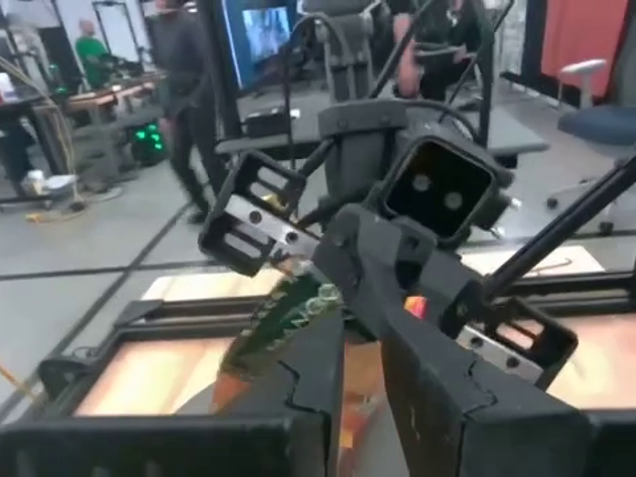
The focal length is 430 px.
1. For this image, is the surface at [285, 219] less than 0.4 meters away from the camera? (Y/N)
Y
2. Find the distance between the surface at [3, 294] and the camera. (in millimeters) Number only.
2586
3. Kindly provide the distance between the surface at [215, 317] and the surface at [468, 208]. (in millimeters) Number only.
494
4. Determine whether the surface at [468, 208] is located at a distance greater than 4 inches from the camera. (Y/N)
Y
